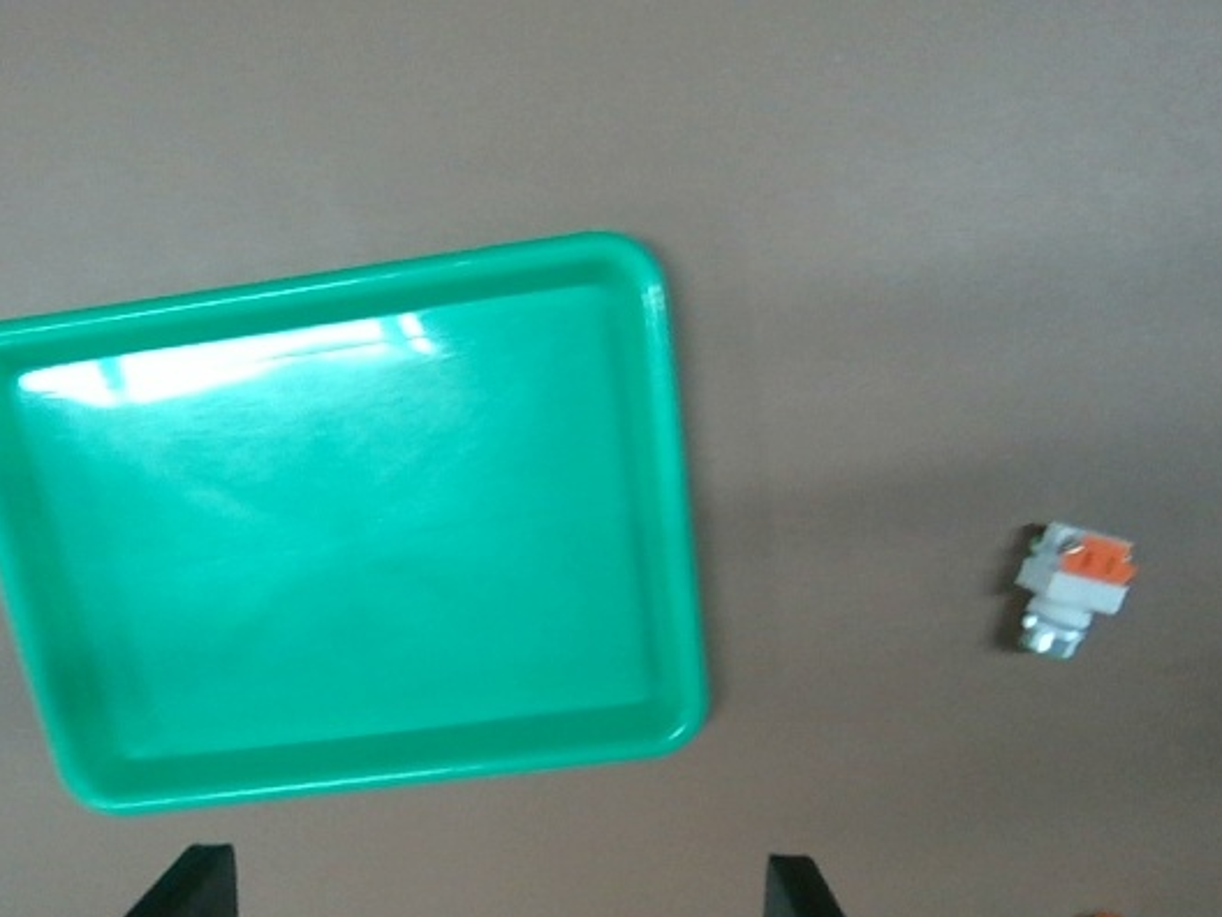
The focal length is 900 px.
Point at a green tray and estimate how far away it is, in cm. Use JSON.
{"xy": [332, 531], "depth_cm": 45.0}
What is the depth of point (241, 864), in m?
0.503
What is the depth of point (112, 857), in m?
0.502
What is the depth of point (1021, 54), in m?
0.390
